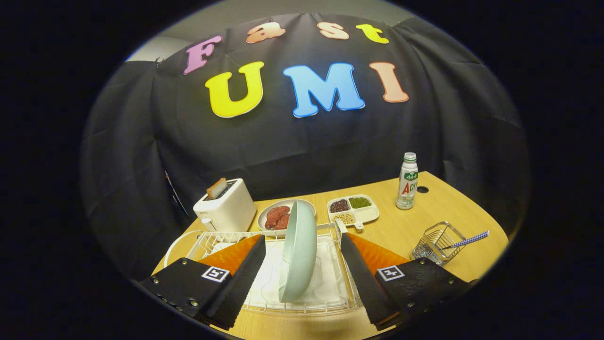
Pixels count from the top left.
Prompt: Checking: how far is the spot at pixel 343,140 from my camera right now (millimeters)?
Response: 692 mm

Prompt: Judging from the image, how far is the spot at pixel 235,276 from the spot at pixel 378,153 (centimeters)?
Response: 80 cm

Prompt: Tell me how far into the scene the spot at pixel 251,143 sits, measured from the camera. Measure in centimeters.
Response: 66 cm

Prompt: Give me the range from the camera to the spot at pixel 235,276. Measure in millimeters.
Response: 69 mm

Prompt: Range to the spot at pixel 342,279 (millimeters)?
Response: 238 mm

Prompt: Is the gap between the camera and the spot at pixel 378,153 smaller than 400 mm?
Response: no

